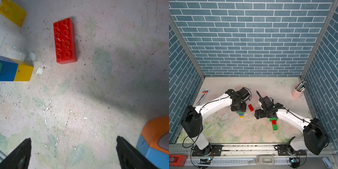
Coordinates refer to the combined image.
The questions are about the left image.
How far must you still advance to be level with the toy car at pixel (163, 125)? Reply in plain English.
To be level with the toy car at pixel (163, 125), the gripper must still advance 2.4 centimeters.
Does the toy car at pixel (163, 125) lie on the left-hand or right-hand side of the gripper? Reply in plain English.
The toy car at pixel (163, 125) is positioned to the gripper's right.
